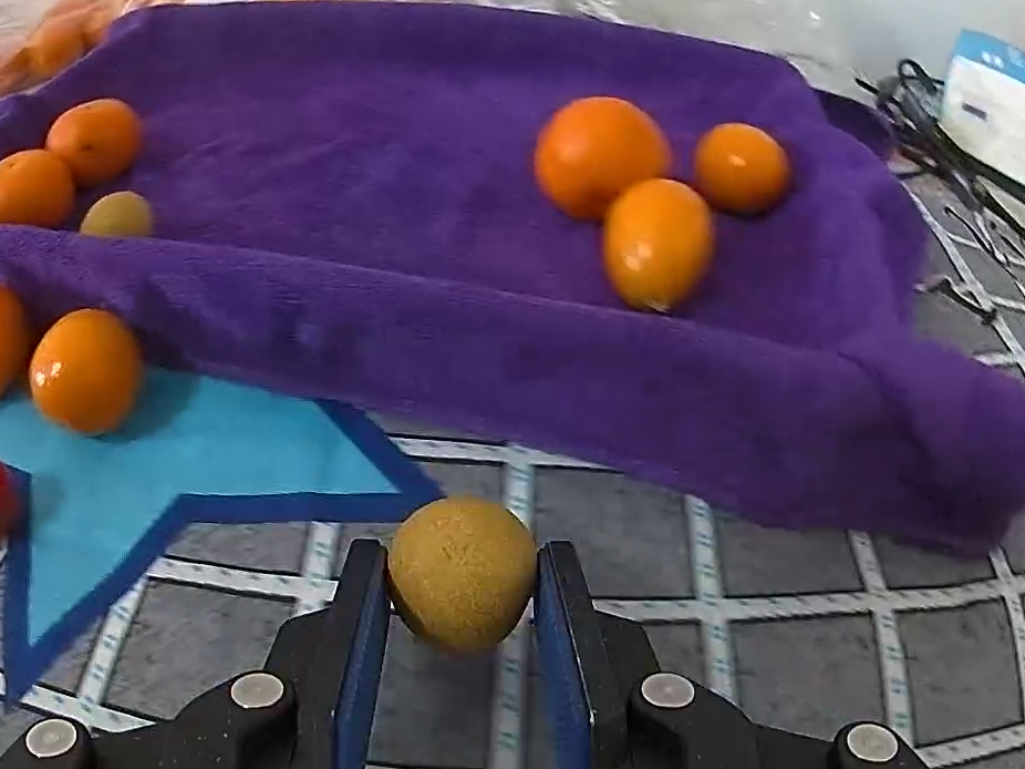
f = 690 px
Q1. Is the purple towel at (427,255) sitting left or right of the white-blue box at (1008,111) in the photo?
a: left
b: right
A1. a: left

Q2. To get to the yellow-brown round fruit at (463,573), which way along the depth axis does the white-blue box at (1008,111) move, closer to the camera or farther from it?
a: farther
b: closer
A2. b: closer

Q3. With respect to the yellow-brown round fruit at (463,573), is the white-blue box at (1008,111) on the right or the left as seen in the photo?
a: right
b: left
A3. a: right

